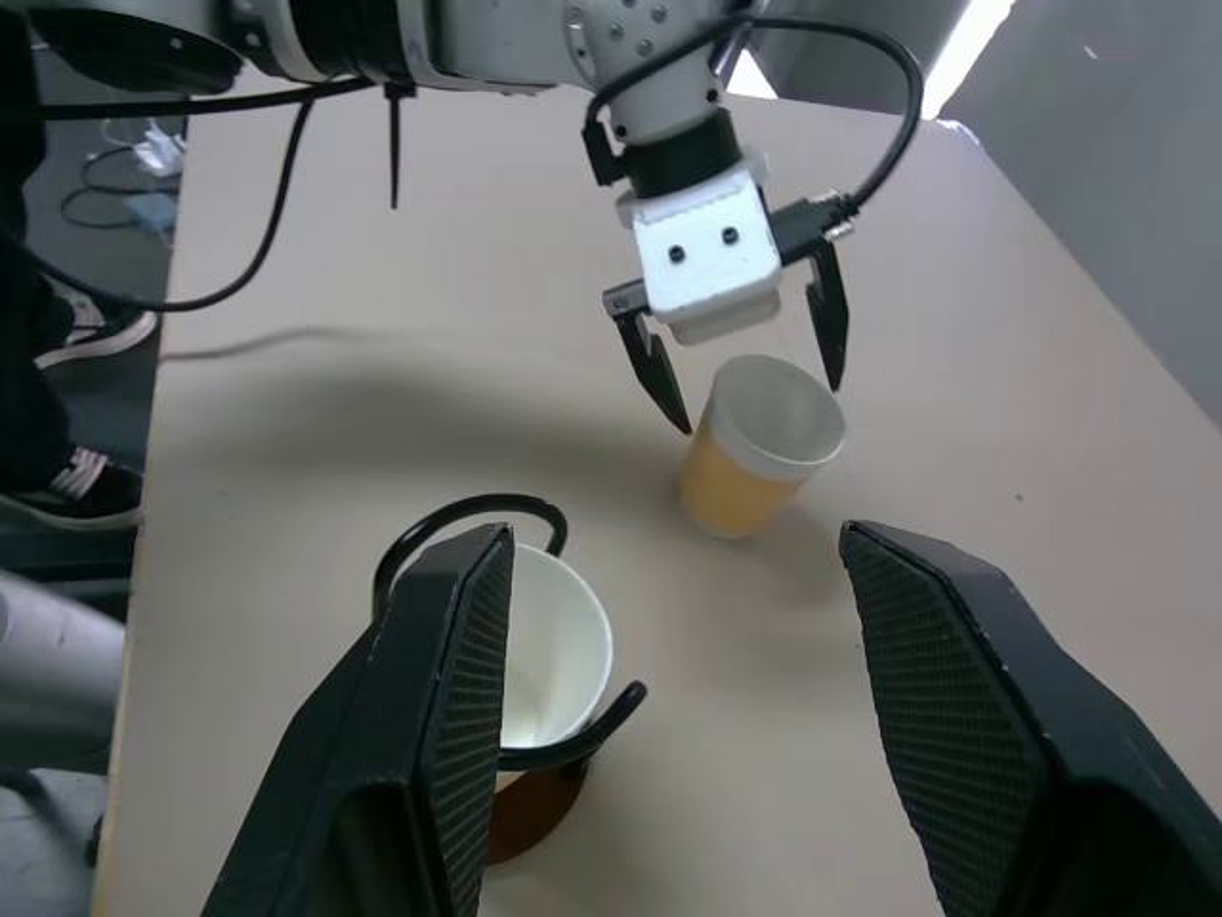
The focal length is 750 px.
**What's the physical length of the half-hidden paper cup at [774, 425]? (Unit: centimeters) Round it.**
It's about 10 cm long.

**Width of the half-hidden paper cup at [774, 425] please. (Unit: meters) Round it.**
roughly 0.06 m

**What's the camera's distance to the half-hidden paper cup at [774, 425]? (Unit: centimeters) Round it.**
That's 40 cm.

